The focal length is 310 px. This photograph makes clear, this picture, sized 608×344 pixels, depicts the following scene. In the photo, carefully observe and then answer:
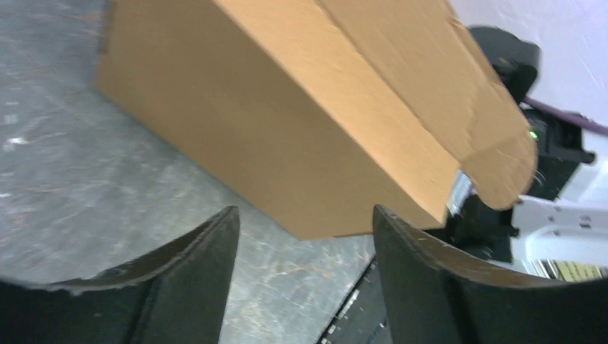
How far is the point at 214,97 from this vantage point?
207 mm

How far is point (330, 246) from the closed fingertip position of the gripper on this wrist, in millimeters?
258

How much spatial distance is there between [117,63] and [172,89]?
4.5 cm

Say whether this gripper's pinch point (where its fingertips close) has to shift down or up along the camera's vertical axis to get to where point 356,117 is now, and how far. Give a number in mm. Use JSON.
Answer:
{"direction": "up", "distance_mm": 52}

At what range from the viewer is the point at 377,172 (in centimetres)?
20.1

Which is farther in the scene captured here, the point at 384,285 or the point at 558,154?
the point at 558,154

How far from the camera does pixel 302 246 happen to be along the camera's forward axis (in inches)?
14.56

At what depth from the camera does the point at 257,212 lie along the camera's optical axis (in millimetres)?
344

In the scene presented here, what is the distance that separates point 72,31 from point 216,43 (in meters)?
0.20

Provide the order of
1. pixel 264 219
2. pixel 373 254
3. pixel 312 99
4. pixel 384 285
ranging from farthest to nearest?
1. pixel 373 254
2. pixel 264 219
3. pixel 312 99
4. pixel 384 285

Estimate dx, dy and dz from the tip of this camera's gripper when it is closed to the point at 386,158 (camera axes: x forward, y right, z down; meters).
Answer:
(0.050, 0.052, -0.028)

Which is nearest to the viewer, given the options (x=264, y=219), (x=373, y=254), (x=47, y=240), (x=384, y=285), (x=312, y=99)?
(x=384, y=285)

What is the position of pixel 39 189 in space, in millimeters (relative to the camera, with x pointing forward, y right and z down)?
(238, -209, 13)

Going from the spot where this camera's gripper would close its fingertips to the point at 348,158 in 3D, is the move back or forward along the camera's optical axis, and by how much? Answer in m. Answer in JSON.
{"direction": "forward", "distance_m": 0.051}

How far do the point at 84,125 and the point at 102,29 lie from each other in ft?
0.32

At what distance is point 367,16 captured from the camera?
0.17 meters

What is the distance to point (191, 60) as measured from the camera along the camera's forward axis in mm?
186

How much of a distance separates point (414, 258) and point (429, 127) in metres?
0.15

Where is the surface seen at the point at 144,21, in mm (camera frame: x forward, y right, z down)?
(175, -94, -87)

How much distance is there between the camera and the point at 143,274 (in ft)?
0.23

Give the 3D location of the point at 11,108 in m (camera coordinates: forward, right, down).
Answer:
(0.238, -0.230, -0.050)

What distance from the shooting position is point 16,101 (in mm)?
240

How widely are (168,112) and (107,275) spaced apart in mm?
205

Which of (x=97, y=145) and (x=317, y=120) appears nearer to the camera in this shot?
(x=317, y=120)

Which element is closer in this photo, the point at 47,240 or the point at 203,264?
the point at 203,264

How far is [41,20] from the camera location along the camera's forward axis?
0.26 meters

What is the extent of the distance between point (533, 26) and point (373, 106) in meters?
0.50
